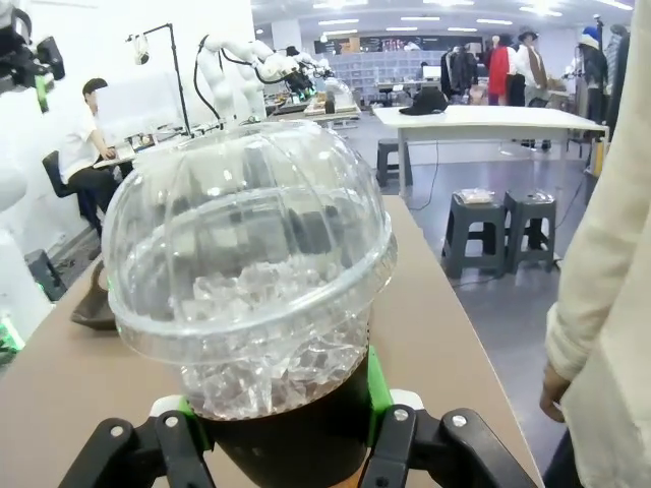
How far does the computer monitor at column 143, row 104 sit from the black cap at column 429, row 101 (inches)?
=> 66.2
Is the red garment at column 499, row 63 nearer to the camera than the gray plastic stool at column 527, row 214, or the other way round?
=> gray plastic stool
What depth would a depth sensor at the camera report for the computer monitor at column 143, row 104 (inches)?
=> 77.6
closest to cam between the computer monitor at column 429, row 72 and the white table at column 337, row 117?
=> white table
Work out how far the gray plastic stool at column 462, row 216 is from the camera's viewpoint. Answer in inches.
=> 71.8
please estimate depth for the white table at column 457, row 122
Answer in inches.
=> 59.7
